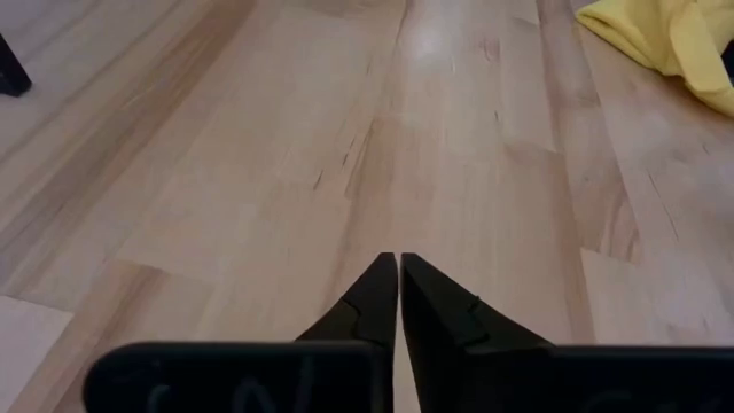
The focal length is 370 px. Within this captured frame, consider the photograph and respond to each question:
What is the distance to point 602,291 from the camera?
8.10 inches

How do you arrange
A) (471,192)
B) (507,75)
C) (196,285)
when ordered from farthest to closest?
(507,75) > (471,192) > (196,285)

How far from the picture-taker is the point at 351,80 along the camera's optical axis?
0.264 meters

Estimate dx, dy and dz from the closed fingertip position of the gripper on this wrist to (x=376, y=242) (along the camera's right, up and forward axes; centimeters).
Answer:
(-0.6, 0.2, 8.4)

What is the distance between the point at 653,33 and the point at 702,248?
0.238 metres

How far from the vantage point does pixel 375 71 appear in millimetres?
276

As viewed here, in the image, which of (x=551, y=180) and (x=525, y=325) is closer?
(x=525, y=325)

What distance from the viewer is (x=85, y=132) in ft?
0.635

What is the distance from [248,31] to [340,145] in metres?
0.125

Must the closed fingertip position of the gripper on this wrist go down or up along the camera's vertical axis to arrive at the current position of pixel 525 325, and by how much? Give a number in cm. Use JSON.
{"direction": "down", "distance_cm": 3.8}

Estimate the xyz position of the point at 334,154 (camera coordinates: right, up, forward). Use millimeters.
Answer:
(-21, 33, 222)

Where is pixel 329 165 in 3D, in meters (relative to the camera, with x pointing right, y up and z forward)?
(-0.023, 0.025, 0.216)

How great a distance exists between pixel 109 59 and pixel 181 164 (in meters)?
0.098

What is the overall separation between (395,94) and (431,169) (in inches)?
2.75

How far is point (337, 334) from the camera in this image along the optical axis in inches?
2.41

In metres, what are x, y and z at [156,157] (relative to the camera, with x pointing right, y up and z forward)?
(-0.112, 0.027, 0.194)

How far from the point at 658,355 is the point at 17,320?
19.5cm

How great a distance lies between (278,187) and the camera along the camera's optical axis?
0.655 ft

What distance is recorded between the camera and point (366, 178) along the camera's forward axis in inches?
8.52

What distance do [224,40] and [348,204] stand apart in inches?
6.24

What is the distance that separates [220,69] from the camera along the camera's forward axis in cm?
24.3

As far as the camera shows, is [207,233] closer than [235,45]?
Yes

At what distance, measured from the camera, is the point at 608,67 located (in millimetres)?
362

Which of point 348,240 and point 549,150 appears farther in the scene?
point 549,150

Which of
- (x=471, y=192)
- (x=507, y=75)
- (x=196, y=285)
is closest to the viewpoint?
(x=196, y=285)

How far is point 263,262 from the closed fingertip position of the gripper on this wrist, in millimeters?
88

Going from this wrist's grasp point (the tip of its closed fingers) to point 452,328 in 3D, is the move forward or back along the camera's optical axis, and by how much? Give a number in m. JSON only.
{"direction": "back", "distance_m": 0.046}
